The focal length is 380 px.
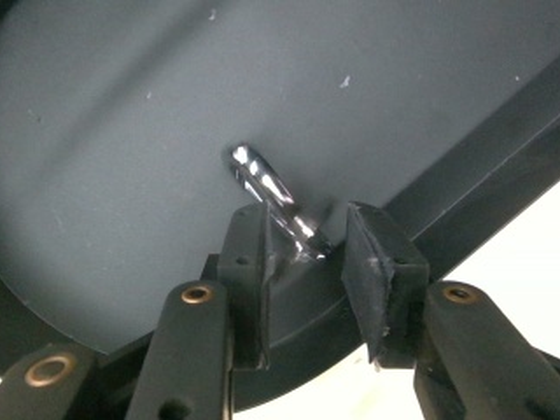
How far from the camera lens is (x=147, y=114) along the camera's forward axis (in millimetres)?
123

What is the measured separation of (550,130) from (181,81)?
4.86 inches

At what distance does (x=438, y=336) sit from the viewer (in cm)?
6.6

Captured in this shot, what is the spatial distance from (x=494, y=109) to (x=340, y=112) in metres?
0.052

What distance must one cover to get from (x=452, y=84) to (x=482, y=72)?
11mm

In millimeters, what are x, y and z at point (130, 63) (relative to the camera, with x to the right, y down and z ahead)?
(-48, -47, 121)

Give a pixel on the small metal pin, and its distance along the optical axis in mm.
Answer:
(272, 198), 126 mm

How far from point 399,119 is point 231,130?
0.056 meters

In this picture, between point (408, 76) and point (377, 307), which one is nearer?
point (377, 307)

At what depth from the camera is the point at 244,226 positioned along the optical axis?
9.0 centimetres

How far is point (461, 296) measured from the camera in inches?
2.85

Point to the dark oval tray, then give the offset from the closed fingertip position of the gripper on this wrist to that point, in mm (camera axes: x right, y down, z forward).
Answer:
(102, 132), offset (-65, -33, 9)

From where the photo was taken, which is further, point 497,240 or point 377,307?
point 497,240

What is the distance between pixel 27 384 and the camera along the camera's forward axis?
2.07 inches

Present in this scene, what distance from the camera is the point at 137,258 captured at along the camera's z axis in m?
0.128

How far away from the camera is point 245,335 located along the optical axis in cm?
7.6

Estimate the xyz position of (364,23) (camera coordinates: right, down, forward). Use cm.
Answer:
(2.7, -6.0, 12.2)

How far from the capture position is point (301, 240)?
128 mm
